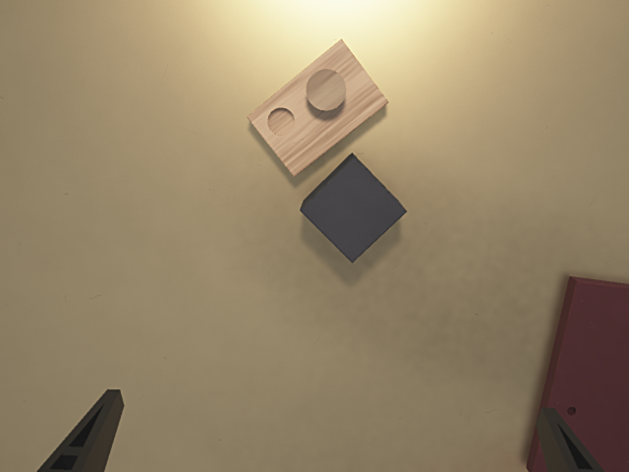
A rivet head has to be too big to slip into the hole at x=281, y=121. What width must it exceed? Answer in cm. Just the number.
1.4

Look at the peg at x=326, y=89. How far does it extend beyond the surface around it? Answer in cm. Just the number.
1.1

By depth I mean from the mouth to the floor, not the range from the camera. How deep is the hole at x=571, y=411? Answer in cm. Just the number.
0.3

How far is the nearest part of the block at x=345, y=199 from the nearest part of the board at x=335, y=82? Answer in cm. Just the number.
0.9

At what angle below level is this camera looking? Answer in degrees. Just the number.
78

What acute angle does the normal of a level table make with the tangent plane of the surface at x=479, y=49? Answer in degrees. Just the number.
90

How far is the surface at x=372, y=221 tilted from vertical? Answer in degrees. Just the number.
90

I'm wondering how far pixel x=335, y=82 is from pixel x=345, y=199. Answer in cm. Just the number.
5.9

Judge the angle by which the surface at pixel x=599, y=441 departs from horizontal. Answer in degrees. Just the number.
0

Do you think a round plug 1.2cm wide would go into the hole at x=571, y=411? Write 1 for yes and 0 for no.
0

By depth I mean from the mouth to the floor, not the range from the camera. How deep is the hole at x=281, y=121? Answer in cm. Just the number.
0.4

